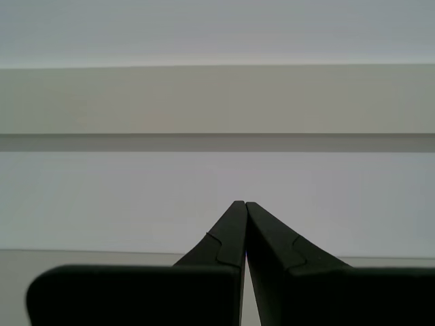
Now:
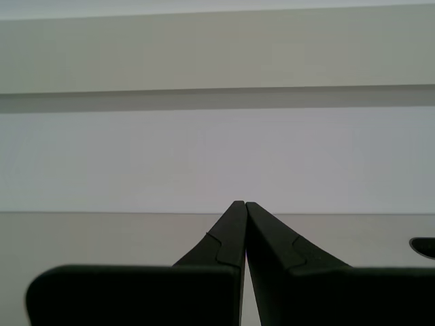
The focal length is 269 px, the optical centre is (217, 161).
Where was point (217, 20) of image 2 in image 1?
[218, 73]
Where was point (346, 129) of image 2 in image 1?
[351, 176]
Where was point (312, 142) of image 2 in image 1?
[316, 188]
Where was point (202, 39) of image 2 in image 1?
[202, 91]
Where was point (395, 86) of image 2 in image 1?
[402, 135]
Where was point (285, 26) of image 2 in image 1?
[290, 80]
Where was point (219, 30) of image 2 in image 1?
[220, 83]
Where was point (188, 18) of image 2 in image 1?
[187, 71]
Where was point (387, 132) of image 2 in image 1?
[394, 179]
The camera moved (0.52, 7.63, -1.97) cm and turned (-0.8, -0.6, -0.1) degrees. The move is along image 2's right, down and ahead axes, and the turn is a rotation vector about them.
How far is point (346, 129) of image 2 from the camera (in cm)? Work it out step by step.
In image 1: (351, 176)
Lens distortion: small
With the camera's turn undone = (351, 176) rotated by (0.8, 0.6, 0.1) degrees = (354, 173)
Shift in y = 173 - 129 = 44 px
Pixels from centre = 173 - 161 = 12 px
Depth = (focal length * move down - pixels from centre * move ahead) / shift = (269 * 7.63 - 12 * (-1.97)) / 44 = (2052.47 - (-23.64)) / 44 = 2076.11 / 44 = 47.2 cm
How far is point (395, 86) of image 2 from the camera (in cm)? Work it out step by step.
In image 1: (402, 135)
Lens distortion: small
With the camera's turn undone = (402, 135) rotated by (0.8, 0.6, 0.1) degrees = (407, 131)
Shift in y = 131 - 86 = 45 px
Pixels from centre = 131 - 161 = -30 px
Depth = (focal length * move down - pixels from centre * move ahead) / shift = (269 * 7.63 - (-30) * (-1.97)) / 45 = (2052.47 - 59.1) / 45 = 1993.37 / 45 = 44.3 cm
